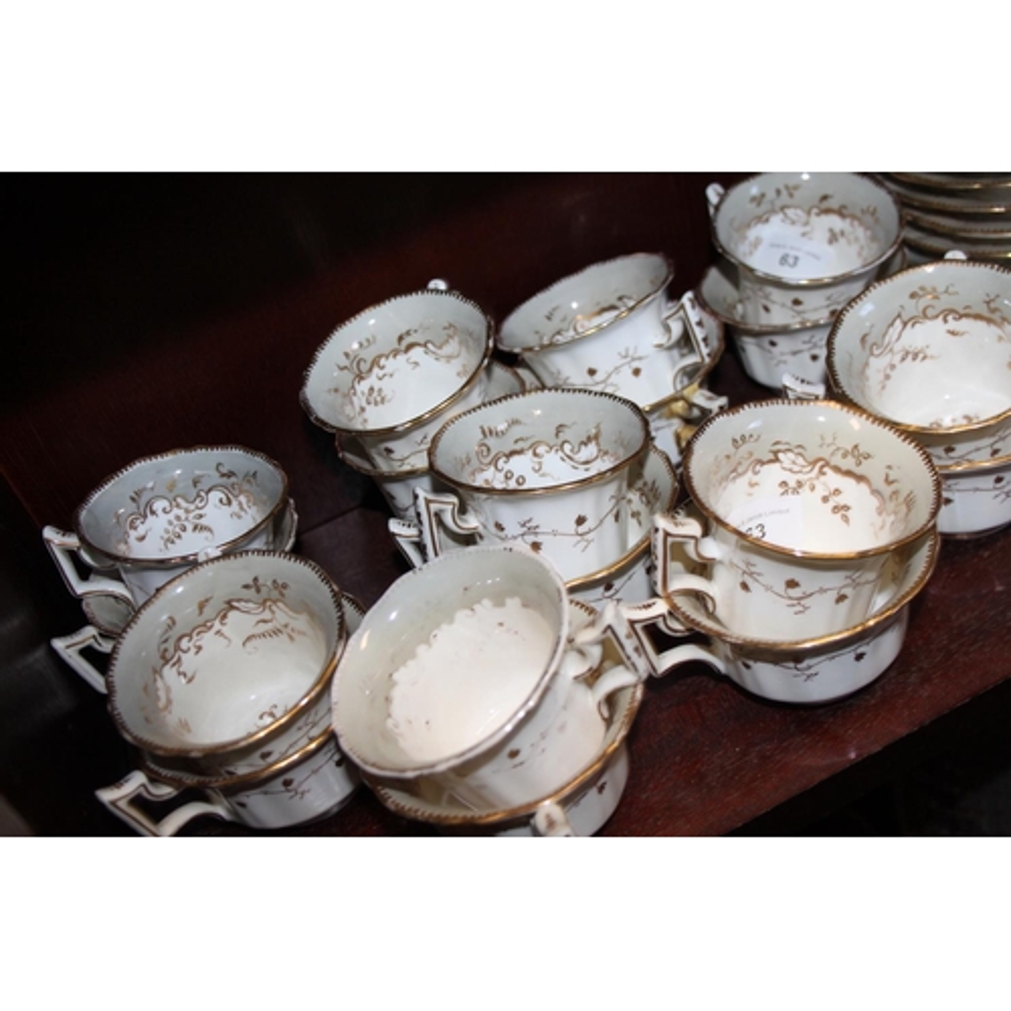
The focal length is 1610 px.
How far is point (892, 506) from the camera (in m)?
0.569
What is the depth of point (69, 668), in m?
0.625
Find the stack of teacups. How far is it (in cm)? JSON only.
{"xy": [789, 550], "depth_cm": 53.1}
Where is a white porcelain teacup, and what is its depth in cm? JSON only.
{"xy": [474, 684], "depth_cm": 56.9}
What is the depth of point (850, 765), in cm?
55.8
